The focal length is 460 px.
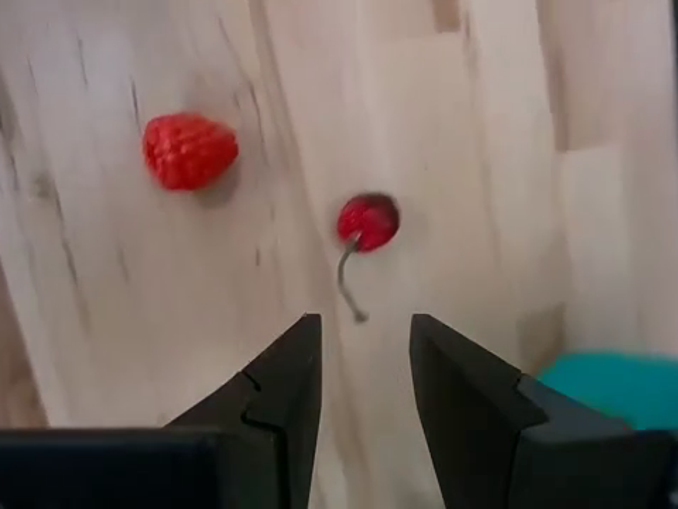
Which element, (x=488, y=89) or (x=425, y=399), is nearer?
(x=425, y=399)

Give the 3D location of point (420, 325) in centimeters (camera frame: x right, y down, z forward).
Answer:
(1.8, 1.5, 10.0)

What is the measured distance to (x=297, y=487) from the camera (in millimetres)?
72

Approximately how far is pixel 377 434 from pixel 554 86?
0.173 m

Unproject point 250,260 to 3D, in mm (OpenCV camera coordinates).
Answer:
(-30, 2, 157)

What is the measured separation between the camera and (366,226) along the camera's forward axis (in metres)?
0.159

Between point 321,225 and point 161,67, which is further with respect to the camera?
point 321,225

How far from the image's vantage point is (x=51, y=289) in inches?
5.25

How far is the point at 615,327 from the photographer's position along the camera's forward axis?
236 mm

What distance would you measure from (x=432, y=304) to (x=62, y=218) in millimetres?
136

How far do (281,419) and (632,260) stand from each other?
9.50 inches

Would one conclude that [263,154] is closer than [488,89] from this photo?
Yes

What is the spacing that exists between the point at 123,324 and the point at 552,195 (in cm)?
18.8

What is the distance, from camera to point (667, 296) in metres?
0.254

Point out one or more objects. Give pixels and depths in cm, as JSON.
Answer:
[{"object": "dark red cherry", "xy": [367, 222], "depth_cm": 15.9}, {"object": "red strawberry", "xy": [189, 151], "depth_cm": 12.8}]

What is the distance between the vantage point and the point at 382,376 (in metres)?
0.181

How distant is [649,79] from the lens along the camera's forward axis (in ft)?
0.778

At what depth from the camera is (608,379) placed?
17.6 cm
